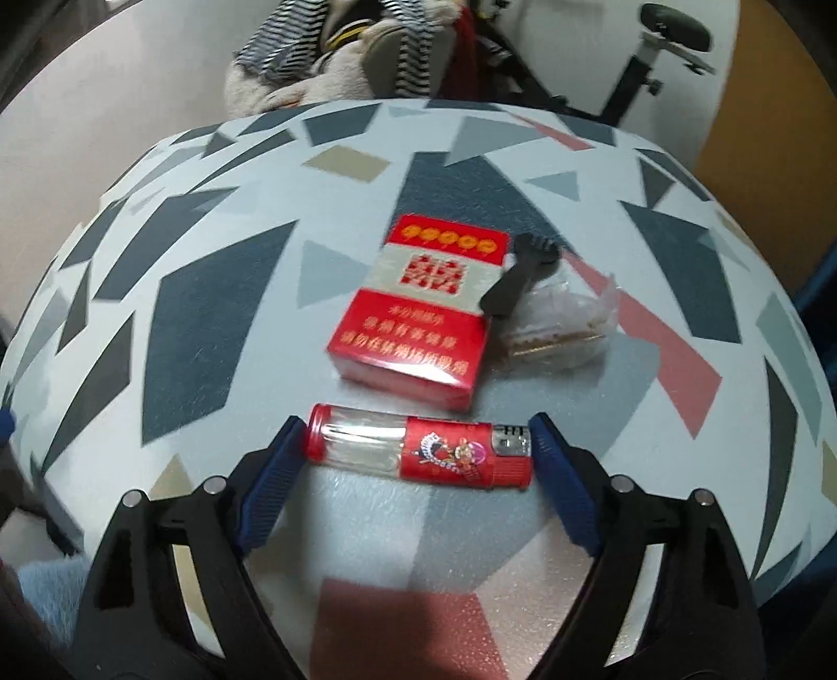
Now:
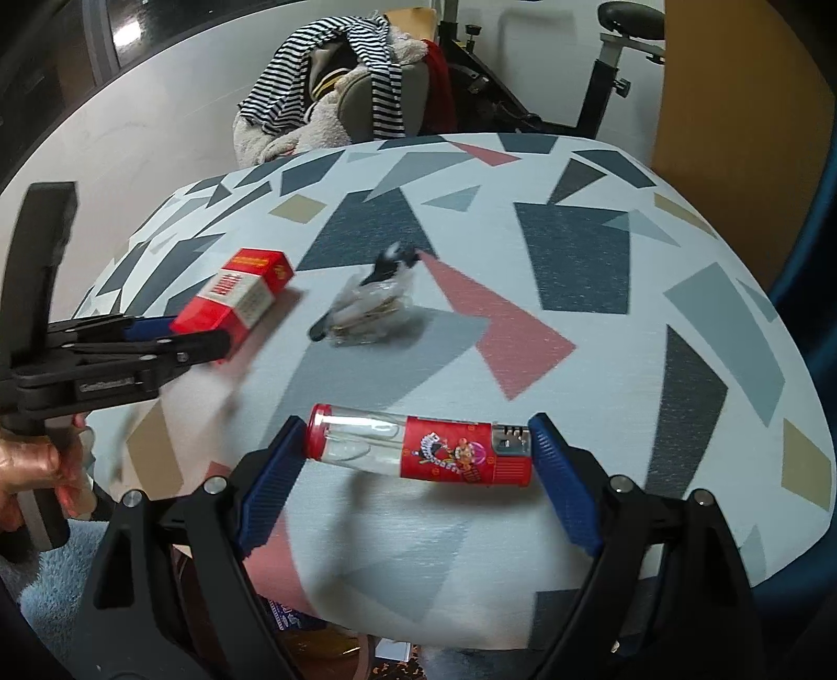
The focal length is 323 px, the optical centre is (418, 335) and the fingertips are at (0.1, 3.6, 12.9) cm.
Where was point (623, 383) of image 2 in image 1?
[752, 416]
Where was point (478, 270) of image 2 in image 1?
[627, 280]
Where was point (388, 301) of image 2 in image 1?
[594, 323]
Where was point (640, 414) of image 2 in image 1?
[762, 445]
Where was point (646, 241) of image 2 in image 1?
[731, 265]
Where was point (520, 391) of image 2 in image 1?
[698, 428]
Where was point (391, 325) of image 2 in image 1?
[591, 352]
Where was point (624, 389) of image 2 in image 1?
[753, 422]
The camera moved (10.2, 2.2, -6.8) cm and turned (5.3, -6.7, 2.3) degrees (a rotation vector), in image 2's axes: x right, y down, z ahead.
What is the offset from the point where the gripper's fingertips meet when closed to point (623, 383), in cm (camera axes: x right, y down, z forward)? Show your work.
Same point in image 1: (752, 416)
Lens distortion: too large to triangulate
Depth ≈ 14.8 cm
Right of the camera ≈ 11.1 cm
Down from the camera ≈ 2.6 cm
Offset = (right, down, depth) − fingertips = (11.1, 2.6, 14.8) − (0.1, 3.6, 12.9) = (11.0, -1.0, 1.9) cm
Between the fingers? no
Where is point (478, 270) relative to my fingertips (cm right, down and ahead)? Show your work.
Same point in image 1: (627, 280)
Lens distortion: too large to triangulate
Depth ≈ 22.0 cm
Right of the camera ≈ 4.2 cm
Down from the camera ≈ -4.6 cm
Offset = (right, down, depth) − fingertips = (4.2, -4.6, 22.0) − (0.1, 3.6, 12.9) = (4.1, -8.2, 9.1) cm
Between the fingers? no
